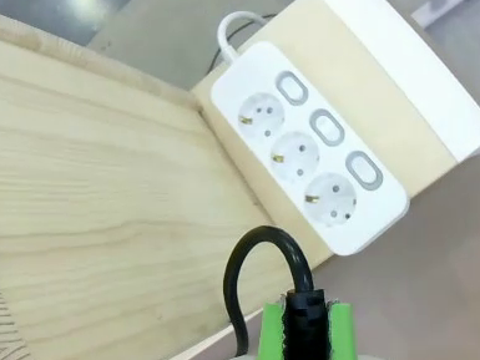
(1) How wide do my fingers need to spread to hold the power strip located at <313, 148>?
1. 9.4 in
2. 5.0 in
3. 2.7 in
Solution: 3
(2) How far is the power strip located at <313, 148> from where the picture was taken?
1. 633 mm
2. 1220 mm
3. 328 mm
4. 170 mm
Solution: 3
